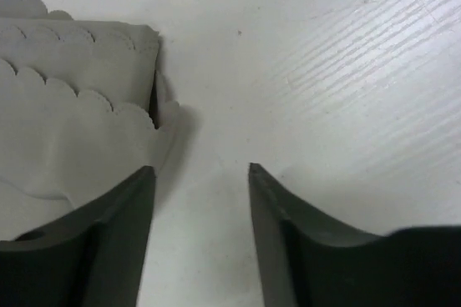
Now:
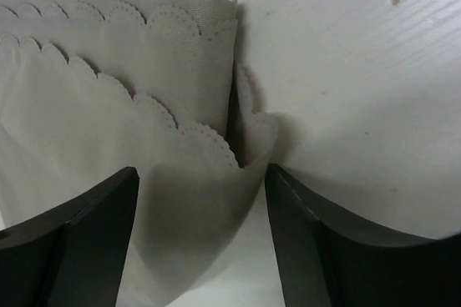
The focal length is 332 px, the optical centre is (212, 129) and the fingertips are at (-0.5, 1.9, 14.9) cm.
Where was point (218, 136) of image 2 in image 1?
[142, 110]
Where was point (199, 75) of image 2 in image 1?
[132, 75]
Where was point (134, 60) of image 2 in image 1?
[82, 67]
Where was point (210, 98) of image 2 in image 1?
[139, 90]
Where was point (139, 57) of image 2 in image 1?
[88, 65]
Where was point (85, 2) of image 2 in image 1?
[45, 27]
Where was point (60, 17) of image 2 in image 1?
[17, 37]
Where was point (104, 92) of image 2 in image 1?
[51, 92]
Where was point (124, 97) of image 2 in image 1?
[69, 94]
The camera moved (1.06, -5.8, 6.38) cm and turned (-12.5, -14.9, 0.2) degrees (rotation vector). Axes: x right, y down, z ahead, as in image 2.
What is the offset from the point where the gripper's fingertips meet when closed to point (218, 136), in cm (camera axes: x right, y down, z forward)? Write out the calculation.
In image 1: (142, 110)
Lens distortion: small
With the camera's turn undone = (142, 110) rotated by (12.5, 14.9, -0.2) degrees = (229, 36)
Parallax in y = 36 - 136 = -100 px
Pixels from centre = 36 - 129 = -93 px
Depth = (focal length * move down - pixels from centre * move ahead) / parallax = (332 * (-5.8) - (-93) * 6.38) / (-100) = (-1925.6 - (-593.34)) / (-100) = -1332.26 / (-100) = 13.3 cm
Right of the camera = (x - centre x) * depth / focal length = (218 - 212) * 13.3 / 332 = 0.2 cm
Down from the camera = (y - centre y) * depth / focal length = (136 - 129) * 13.3 / 332 = 0.3 cm
Offset = (right, down, depth) - fingertips = (0.2, 0.3, 13.3) - (-0.5, 1.9, 14.9) = (0.7, -1.6, -1.6) cm
Between the fingers? no
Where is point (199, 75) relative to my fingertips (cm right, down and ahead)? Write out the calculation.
In image 1: (132, 75)
Lens distortion: small
With the camera's turn undone = (132, 75) rotated by (12.5, 14.9, -0.2) degrees = (218, -1)
Parallax in y = -1 - 75 = -76 px
Pixels from centre = -1 - 129 = -130 px
Depth = (focal length * move down - pixels from centre * move ahead) / parallax = (332 * (-5.8) - (-130) * 6.38) / (-76) = (-1925.6 - (-829.4)) / (-76) = -1096.2 / (-76) = 14.4 cm
Right of the camera = (x - centre x) * depth / focal length = (199 - 212) * 14.4 / 332 = -0.6 cm
Down from the camera = (y - centre y) * depth / focal length = (75 - 129) * 14.4 / 332 = -2.3 cm
Offset = (right, down, depth) - fingertips = (-0.6, -2.3, 14.4) - (-0.5, 1.9, 14.9) = (-0.1, -4.2, -0.5) cm
Between the fingers? no
